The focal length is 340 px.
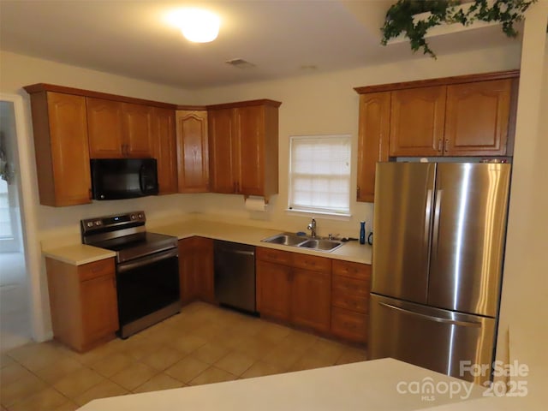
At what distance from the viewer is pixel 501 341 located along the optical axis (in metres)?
2.37

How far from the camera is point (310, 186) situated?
3.96 meters

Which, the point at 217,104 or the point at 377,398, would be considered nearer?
the point at 377,398

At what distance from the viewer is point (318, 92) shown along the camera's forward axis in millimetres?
3709

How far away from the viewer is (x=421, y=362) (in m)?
2.65

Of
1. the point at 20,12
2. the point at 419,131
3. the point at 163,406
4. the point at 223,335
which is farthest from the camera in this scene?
the point at 223,335

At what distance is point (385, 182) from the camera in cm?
272

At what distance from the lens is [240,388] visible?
1011mm

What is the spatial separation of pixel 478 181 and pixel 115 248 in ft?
10.6

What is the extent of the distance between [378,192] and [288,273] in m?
1.28

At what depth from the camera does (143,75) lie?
375cm

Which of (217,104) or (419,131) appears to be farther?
(217,104)

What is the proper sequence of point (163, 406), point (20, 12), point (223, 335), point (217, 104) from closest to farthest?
point (163, 406), point (20, 12), point (223, 335), point (217, 104)

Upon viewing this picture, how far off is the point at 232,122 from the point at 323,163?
1163 millimetres

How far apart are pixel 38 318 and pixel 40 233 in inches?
32.9

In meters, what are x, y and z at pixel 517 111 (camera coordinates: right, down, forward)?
(1.68, -0.65, 2.34)

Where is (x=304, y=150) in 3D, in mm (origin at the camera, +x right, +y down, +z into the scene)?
(354, -643, 3941)

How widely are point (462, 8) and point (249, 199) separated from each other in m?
2.77

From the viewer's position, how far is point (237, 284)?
3.81 m

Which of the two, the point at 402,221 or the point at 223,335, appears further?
the point at 223,335

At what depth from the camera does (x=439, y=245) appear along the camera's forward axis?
2.50 m

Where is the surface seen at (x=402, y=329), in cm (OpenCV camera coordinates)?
(103, 99, 271)

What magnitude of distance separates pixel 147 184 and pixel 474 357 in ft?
11.0
